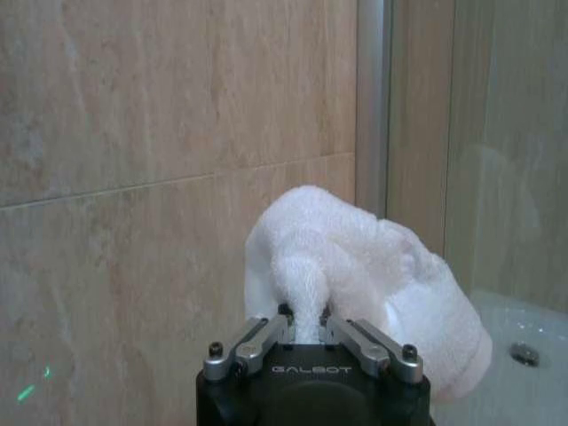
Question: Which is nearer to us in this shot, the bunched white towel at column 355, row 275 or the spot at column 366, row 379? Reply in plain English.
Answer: Out of the bunched white towel at column 355, row 275 and the spot at column 366, row 379, closest to the camera is the spot at column 366, row 379.

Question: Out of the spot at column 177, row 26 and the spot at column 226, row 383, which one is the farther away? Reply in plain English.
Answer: Of the spot at column 177, row 26 and the spot at column 226, row 383, the more remote from the camera is the spot at column 177, row 26.

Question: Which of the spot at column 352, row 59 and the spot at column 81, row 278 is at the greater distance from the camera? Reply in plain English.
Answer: Out of the spot at column 352, row 59 and the spot at column 81, row 278, the one further from the camera is the spot at column 352, row 59.

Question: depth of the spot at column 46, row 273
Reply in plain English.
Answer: The distance from the camera to the spot at column 46, row 273 is 20.6 centimetres.

